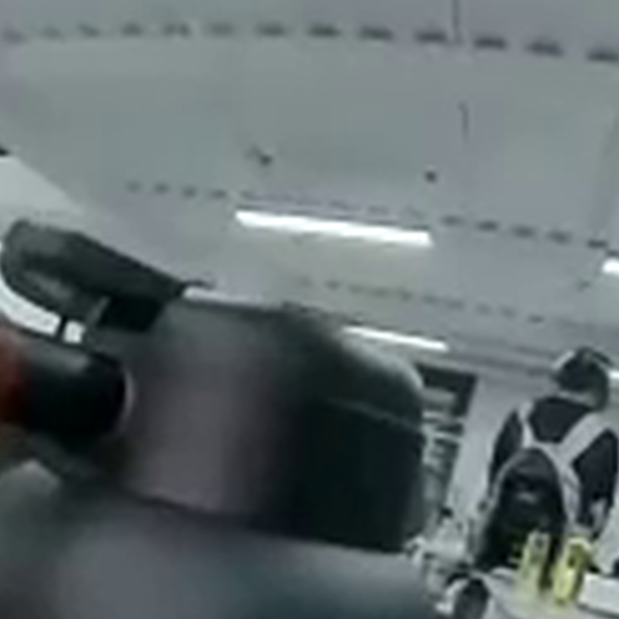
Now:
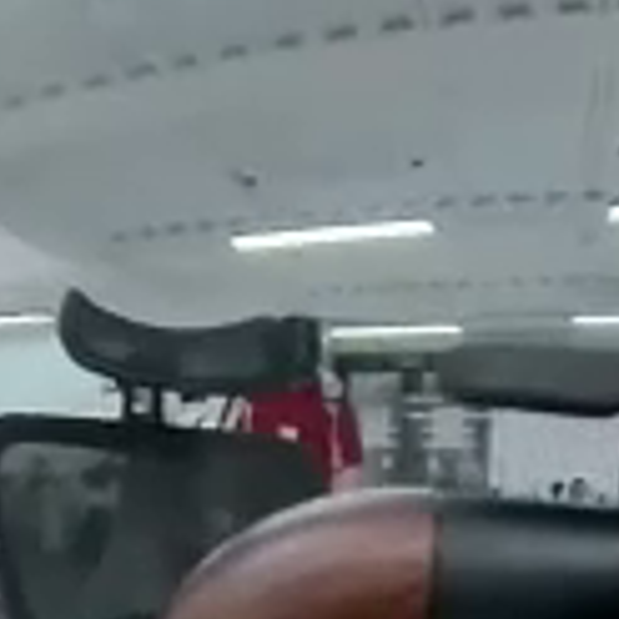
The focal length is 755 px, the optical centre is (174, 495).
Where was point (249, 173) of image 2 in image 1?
[265, 151]
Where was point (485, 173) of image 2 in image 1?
[494, 200]
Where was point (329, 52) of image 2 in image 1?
[361, 51]
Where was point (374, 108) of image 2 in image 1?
[396, 113]
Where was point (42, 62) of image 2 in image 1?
[83, 3]
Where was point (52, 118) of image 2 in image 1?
[83, 58]
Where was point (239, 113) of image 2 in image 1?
[264, 91]
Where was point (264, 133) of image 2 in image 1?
[286, 115]
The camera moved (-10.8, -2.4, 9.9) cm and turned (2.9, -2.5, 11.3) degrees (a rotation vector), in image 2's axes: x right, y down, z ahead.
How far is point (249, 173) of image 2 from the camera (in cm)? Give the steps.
Same point in image 1: (265, 151)
Lens distortion: too large to triangulate
Estimated depth ≈ 445.6 cm
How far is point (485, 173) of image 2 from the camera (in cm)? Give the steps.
Same point in image 1: (494, 200)
Lens distortion: too large to triangulate
Estimated depth ≈ 421.8 cm
